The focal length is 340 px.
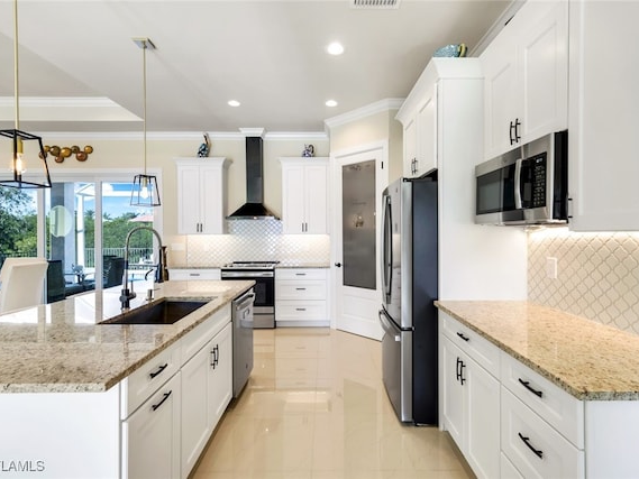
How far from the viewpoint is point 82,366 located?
1176 mm

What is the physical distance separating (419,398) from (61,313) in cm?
227

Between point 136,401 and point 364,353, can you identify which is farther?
point 364,353

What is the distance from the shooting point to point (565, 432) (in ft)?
3.55

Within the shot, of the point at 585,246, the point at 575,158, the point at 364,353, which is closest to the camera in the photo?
the point at 575,158

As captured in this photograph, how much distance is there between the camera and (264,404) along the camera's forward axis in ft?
9.00

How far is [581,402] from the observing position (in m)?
1.03

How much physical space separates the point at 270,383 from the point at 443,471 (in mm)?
1644

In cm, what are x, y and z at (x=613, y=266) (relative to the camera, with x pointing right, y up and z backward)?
(139, -13, -159)

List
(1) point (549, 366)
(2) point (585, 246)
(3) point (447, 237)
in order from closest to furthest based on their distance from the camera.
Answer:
(1) point (549, 366), (2) point (585, 246), (3) point (447, 237)

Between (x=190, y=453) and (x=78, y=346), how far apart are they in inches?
33.3

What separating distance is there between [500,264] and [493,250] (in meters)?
0.10

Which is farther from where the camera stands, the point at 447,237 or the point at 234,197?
the point at 234,197

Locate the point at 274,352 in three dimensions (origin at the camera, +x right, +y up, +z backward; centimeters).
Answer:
(-51, -130, -394)

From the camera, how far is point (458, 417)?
6.45 feet

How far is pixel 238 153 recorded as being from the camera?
18.1ft

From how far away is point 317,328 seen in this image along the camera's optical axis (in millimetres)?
4943

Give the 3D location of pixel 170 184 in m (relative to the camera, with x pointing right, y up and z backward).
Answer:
(-2.35, 0.87, -5.45)

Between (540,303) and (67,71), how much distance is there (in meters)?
4.54

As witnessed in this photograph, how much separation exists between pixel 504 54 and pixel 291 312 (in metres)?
3.96

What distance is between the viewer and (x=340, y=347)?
4062mm

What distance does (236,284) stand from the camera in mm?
3082

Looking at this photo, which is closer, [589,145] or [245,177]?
[589,145]
